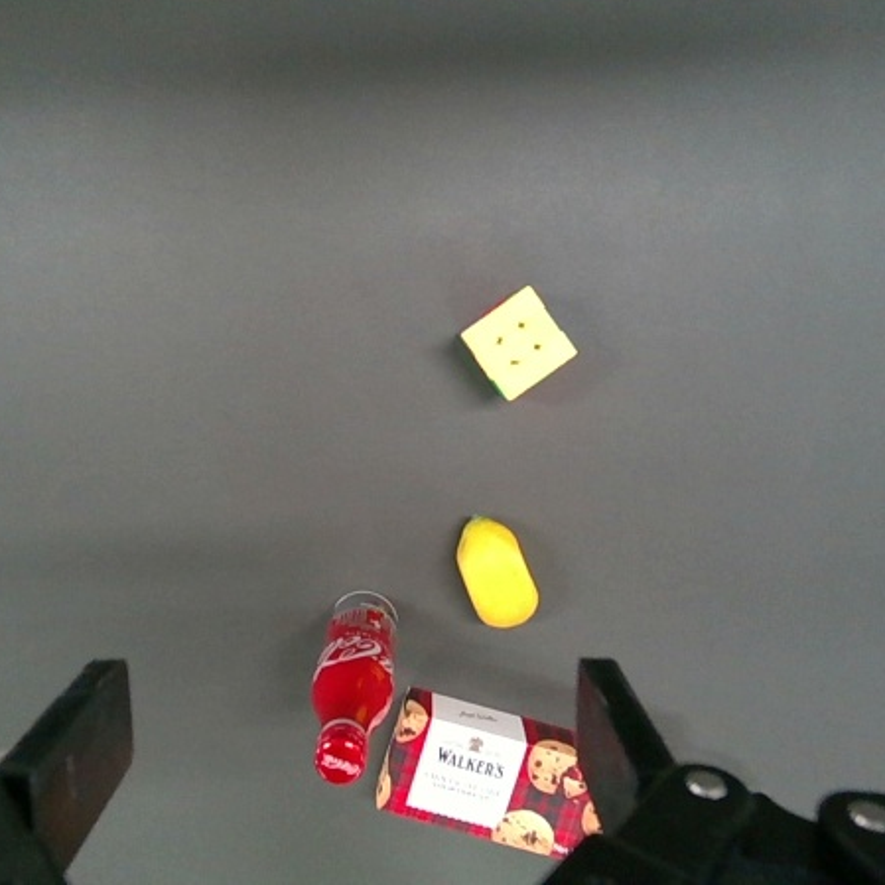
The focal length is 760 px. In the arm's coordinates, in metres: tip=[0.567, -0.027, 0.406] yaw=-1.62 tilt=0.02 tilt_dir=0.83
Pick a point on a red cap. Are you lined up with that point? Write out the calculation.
Red cap: at (341, 738)
Spot straight below the gripper: (393, 420)
Error right in the picture: about -0.028 m
Error up in the picture: about -0.159 m
Picture right, in the arm's axes = (cos(yaw), sin(yaw)) = (cos(-1.62), sin(-1.62)) = (-0.049, -0.999)
Picture up, in the arm's axes = (-sin(yaw), cos(yaw)) = (0.999, -0.049)
Move = error right * picture right + error up * picture up = -0.028 * (-0.049, -0.999) + (-0.159) * (0.999, -0.049) = (-0.157, 0.036) m
New position = tip + move = (0.567, -0.027) + (-0.157, 0.036) = (0.410, 0.009) m
Distance to move = sqrt((-0.157)^2 + 0.036^2) = 0.161 m
Lined up (within 0.02 m)? 0.161 >= 0.02, so no
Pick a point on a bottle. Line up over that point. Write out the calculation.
Bottle: at (351, 692)
Spot straight below the gripper: (393, 420)
Error right in the picture: about -0.026 m
Error up in the picture: about -0.150 m
Picture right, in the arm's axes = (cos(yaw), sin(yaw)) = (cos(-1.62), sin(-1.62)) = (-0.049, -0.999)
Picture up, in the arm's axes = (-sin(yaw), cos(yaw)) = (0.999, -0.049)
Move = error right * picture right + error up * picture up = -0.026 * (-0.049, -0.999) + (-0.150) * (0.999, -0.049) = (-0.149, 0.033) m
New position = tip + move = (0.567, -0.027) + (-0.149, 0.033) = (0.418, 0.006) m
Distance to move = sqrt((-0.149)^2 + 0.033^2) = 0.153 m
Lined up to begin with (within 0.02 m)? 0.153 >= 0.02, so no
